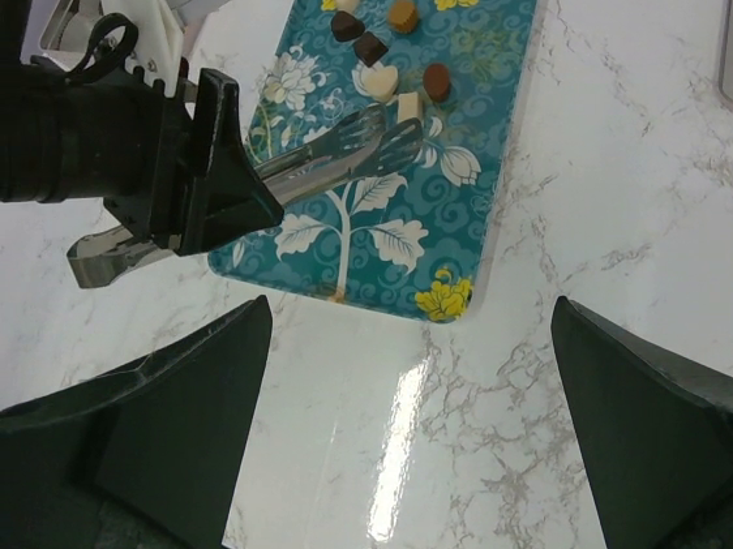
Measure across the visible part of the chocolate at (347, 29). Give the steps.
Physical span ~ 3.2 cm
Edge pixels: (333, 19), (358, 37)
Apparent span = sqrt((358 - 333)**2 + (37 - 19)**2) = 31 px
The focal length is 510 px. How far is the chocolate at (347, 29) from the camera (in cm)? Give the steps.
Distance from the camera = focal length * physical span / apparent span = 510 * 3.2 / 31 = 52.6 cm
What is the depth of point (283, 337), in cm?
45.8
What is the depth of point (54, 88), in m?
0.22
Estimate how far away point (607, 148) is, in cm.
41.3
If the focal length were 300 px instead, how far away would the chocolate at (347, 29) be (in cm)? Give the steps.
Distance from the camera = focal length * physical span / apparent span = 300 * 3.2 / 31 = 31.0 cm
